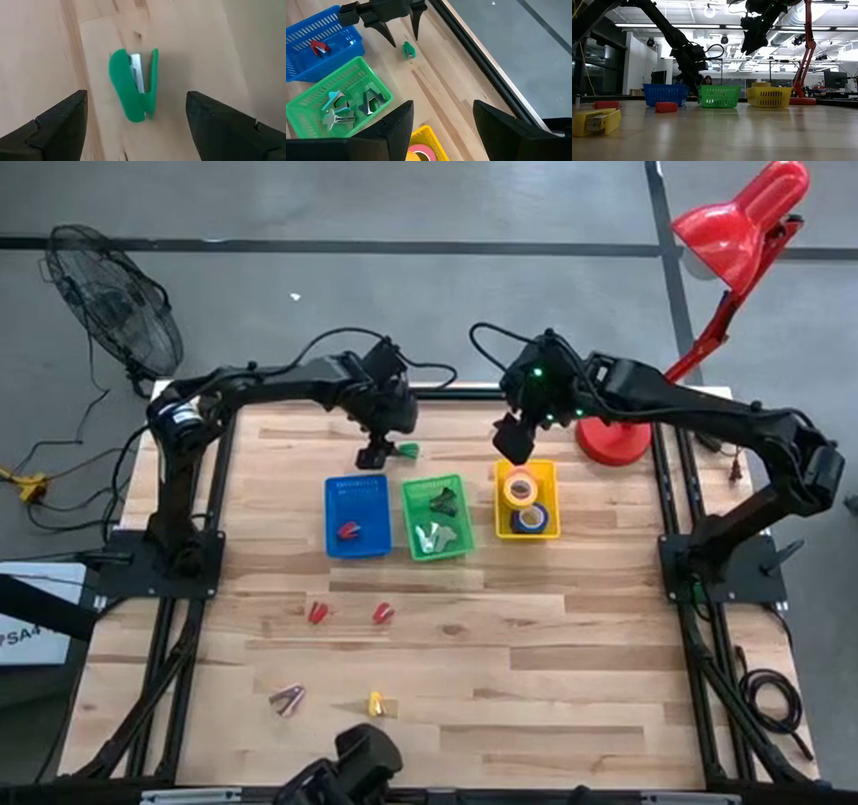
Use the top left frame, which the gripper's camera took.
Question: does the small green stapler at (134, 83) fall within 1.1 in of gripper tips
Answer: yep

